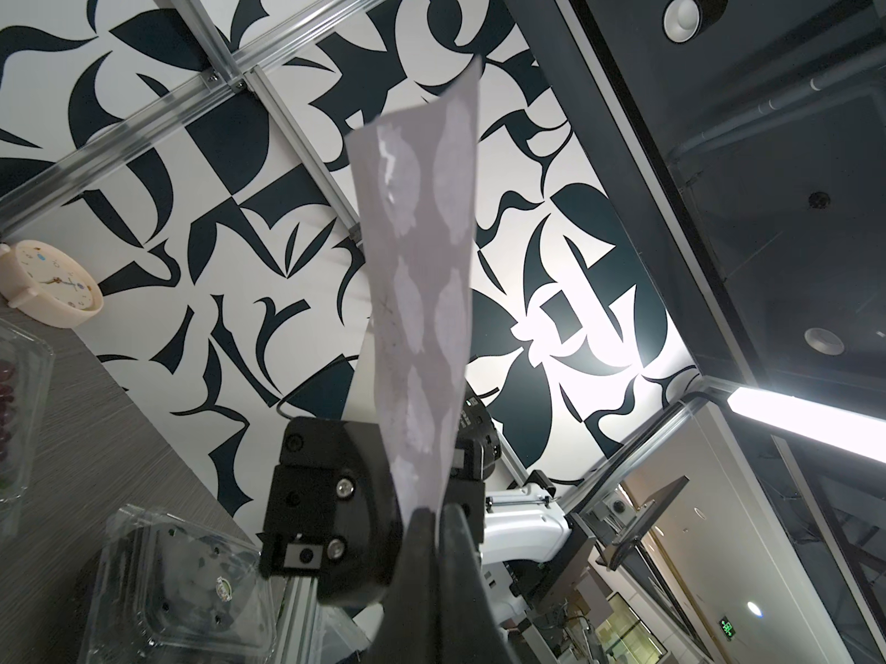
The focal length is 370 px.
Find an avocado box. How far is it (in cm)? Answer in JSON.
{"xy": [178, 587], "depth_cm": 36.2}
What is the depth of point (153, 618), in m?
0.323
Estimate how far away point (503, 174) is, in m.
0.744
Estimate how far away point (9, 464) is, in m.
0.296
